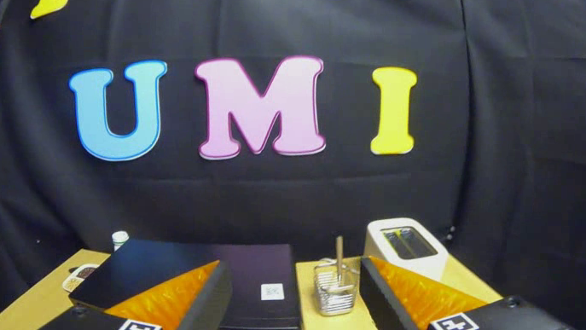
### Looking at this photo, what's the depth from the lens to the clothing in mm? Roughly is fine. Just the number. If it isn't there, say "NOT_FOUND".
NOT_FOUND

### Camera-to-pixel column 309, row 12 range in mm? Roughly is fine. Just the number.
761

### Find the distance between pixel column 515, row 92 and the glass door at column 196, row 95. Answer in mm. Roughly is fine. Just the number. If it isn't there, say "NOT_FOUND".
NOT_FOUND

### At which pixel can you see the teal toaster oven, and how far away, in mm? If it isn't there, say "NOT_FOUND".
NOT_FOUND

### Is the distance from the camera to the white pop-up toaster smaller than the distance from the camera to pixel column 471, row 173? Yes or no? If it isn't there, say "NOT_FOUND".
yes

